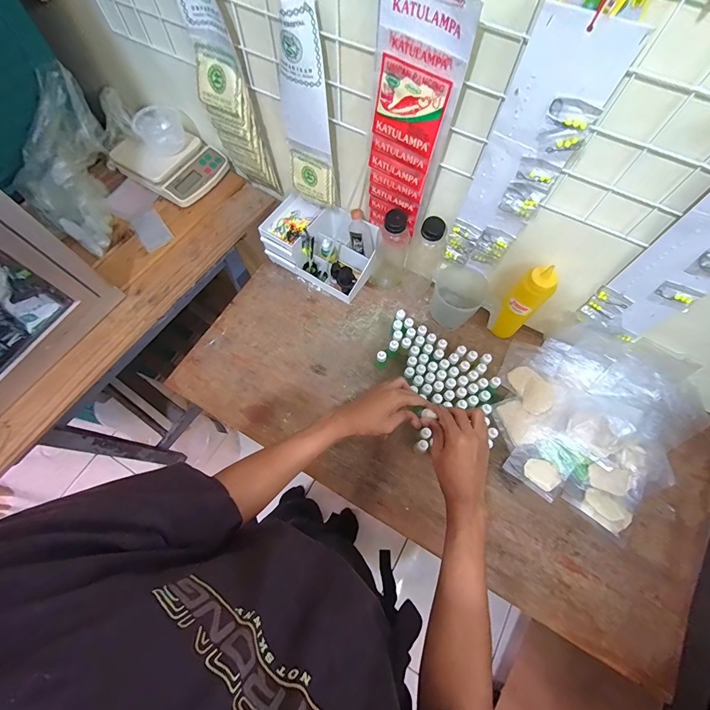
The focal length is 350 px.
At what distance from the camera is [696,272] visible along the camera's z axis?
0.451 m

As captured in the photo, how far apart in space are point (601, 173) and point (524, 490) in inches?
20.16

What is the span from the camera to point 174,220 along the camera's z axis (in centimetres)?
73.6

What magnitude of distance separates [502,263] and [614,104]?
0.951ft

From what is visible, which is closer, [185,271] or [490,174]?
[490,174]

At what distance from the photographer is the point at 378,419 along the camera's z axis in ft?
1.642

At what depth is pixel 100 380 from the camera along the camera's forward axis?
646 mm

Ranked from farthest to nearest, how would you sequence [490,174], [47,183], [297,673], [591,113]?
[47,183]
[490,174]
[591,113]
[297,673]

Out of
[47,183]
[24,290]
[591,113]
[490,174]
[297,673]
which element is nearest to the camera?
[297,673]

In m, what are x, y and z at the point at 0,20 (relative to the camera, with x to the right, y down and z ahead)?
(-0.617, -0.581, 0.606)

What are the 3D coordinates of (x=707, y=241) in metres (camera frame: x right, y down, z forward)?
(0.423, -0.136, 0.417)

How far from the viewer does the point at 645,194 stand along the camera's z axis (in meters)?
0.434

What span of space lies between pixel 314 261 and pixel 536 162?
1.536 ft

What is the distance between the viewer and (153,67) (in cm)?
68.8

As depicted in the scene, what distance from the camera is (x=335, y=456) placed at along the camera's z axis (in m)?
0.650

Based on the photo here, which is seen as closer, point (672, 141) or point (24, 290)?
point (672, 141)

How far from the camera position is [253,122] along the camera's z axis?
2.051ft

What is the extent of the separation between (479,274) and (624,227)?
0.239m

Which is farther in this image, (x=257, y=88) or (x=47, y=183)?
(x=47, y=183)

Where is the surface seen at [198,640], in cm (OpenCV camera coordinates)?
(-9.5, 17.4, 21.2)

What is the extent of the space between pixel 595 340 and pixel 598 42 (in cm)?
45.8

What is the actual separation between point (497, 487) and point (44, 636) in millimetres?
622

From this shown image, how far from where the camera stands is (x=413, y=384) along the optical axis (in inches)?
25.87
